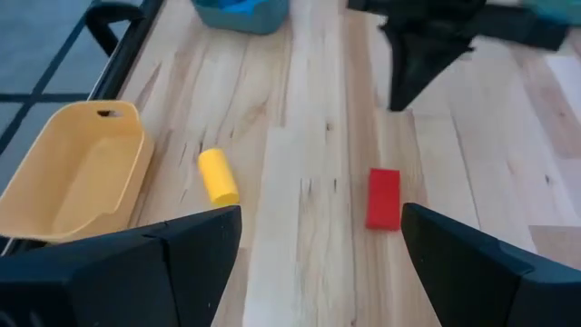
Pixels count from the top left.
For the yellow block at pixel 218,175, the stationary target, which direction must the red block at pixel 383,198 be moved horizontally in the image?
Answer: left
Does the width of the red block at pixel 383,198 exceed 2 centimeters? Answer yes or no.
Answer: yes
